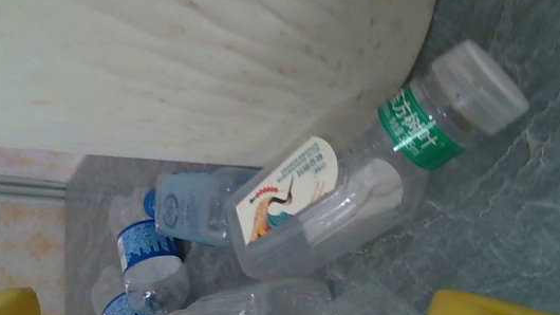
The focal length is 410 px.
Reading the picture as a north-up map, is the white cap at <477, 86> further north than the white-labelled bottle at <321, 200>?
Yes

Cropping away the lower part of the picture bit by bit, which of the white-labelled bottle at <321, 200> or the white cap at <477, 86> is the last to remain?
The white cap

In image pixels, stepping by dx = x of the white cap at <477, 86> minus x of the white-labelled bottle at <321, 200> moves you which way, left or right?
Right

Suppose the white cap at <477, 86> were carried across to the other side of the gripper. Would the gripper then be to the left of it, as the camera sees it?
No

